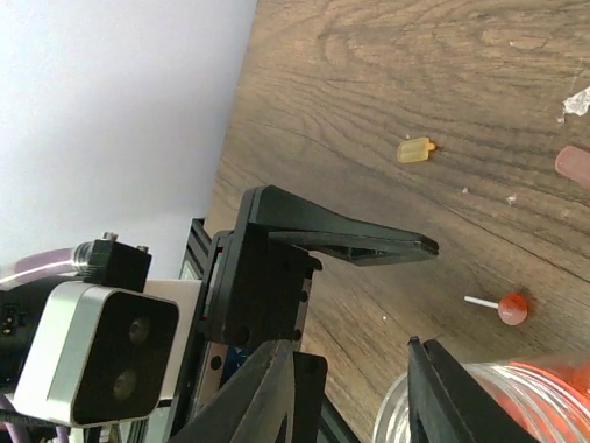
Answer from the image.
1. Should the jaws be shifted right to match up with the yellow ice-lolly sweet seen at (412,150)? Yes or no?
Yes.
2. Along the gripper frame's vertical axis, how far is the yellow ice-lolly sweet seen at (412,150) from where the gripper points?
29 millimetres down.
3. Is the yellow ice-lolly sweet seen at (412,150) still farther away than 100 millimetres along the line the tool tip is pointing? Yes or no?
Yes.
